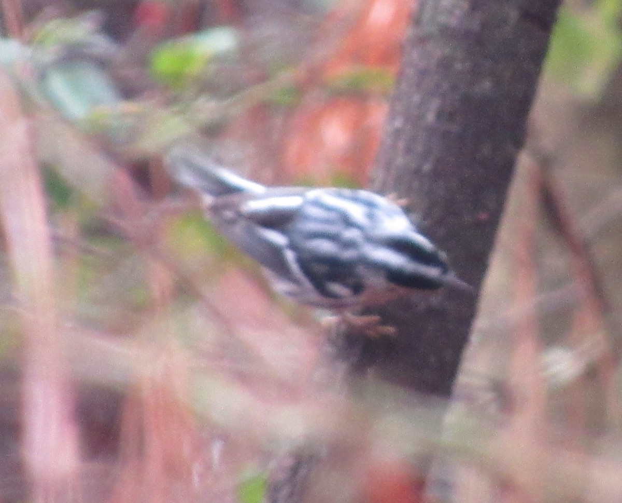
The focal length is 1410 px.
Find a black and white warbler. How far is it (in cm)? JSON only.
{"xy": [317, 237], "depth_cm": 53.4}
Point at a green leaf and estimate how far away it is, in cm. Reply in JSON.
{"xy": [192, 55], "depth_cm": 56.3}
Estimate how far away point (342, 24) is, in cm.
69.0
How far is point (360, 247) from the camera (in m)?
0.519
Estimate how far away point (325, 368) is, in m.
0.500
